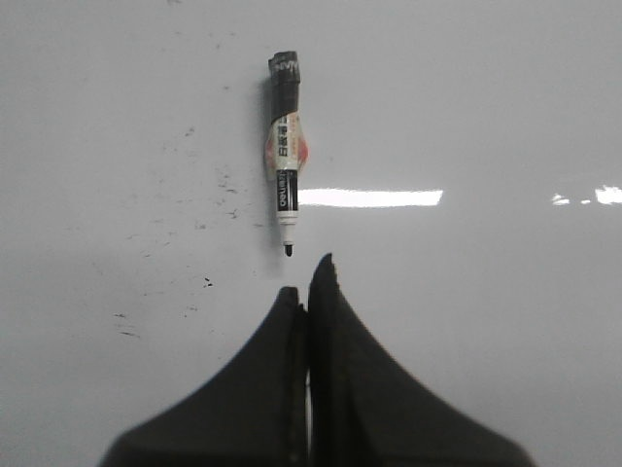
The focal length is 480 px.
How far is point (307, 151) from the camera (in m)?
0.338
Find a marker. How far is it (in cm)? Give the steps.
Pixel: (284, 146)
Edges: (286, 52), (286, 255)
Size in pixels = 255 − 52 = 203 px
Real size ≈ 13.4 cm
Depth = focal length × real size / size in pixels = 480 × 13.4 / 203 = 31.7 cm
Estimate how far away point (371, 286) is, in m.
0.342
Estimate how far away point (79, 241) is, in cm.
32.3
